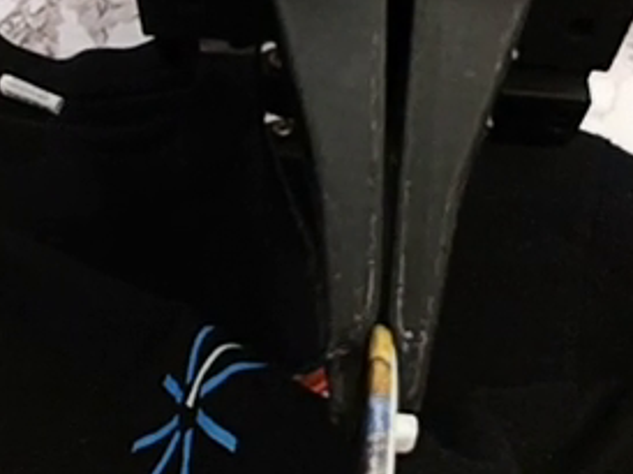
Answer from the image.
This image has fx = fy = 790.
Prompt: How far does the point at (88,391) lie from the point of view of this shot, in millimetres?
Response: Roughly 245mm

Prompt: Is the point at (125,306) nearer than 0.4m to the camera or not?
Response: Yes

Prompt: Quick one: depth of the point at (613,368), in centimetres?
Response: Roughly 24cm

